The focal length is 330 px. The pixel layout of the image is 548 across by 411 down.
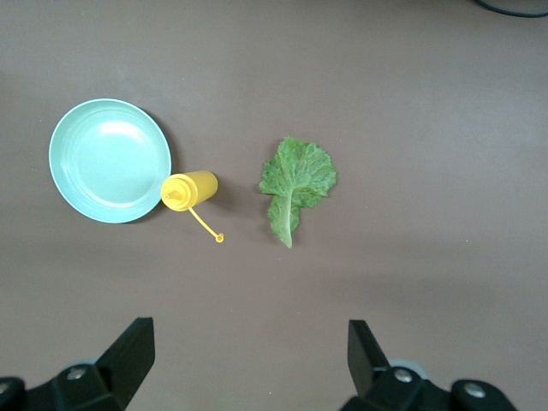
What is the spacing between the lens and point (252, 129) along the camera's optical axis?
1.769ft

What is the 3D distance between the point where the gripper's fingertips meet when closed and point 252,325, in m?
0.457

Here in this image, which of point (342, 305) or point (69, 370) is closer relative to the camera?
point (69, 370)

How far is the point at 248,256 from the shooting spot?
57.3 cm

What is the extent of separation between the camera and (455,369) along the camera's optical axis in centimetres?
59.6

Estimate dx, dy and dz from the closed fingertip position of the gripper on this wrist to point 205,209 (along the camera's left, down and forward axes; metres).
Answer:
(0.109, -0.056, 0.398)

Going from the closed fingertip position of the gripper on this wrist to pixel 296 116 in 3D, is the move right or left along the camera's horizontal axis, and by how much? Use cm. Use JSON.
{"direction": "right", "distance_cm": 4.4}

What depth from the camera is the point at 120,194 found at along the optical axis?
55.4cm

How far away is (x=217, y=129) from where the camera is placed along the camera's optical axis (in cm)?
54.1

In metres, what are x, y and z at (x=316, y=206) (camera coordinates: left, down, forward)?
(-0.067, 0.000, 0.557)

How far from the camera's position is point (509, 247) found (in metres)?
0.558

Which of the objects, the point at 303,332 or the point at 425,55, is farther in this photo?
the point at 303,332

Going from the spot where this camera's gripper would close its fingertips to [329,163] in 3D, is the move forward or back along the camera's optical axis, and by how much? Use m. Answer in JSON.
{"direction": "forward", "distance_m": 0.375}

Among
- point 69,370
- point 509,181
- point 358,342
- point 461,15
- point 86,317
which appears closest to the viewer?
point 69,370

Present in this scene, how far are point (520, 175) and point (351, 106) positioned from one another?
0.300 metres

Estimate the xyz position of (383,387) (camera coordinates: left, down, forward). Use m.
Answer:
(-0.032, 0.055, 0.099)

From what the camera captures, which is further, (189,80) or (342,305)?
(342,305)

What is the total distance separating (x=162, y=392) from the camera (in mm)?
621

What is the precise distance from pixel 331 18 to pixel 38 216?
59.0cm

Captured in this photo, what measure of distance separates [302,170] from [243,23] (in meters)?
0.248

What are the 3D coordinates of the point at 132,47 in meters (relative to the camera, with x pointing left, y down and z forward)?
(0.229, -0.254, 0.524)

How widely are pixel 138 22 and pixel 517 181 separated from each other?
664mm

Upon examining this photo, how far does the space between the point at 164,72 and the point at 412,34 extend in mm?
394

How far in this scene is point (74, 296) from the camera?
0.594 metres

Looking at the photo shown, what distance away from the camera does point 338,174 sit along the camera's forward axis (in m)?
0.547

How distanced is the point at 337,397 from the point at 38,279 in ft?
1.929

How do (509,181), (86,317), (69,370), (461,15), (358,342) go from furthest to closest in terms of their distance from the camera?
(86,317)
(509,181)
(461,15)
(358,342)
(69,370)
